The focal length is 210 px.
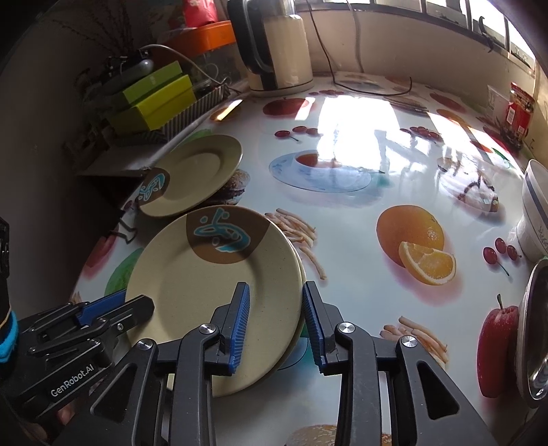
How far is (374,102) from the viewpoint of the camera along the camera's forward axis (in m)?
0.288

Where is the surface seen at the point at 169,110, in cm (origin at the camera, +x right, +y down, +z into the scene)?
(-22.8, -26.9, 36.4)

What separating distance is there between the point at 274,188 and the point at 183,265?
0.371 ft

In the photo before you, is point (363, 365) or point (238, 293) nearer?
point (363, 365)

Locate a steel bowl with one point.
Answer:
(534, 329)

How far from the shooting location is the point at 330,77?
1.321 feet

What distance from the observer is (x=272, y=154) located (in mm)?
242

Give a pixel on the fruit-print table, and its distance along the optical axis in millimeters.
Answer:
[360,213], 170 millimeters

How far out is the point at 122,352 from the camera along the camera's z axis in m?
0.138

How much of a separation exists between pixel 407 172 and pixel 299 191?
121 millimetres

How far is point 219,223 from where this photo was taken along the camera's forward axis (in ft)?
0.556

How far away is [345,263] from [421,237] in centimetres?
7.1

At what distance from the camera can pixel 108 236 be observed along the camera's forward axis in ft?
0.779

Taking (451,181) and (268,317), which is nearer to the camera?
(268,317)

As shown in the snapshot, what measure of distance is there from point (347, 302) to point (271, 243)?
0.067m

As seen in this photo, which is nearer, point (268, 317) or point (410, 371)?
point (410, 371)

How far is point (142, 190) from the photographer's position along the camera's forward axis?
0.238m

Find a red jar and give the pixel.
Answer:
[521, 110]

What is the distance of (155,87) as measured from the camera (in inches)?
12.83

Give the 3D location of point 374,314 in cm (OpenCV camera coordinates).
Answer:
(6.8, 5.4, 12.3)
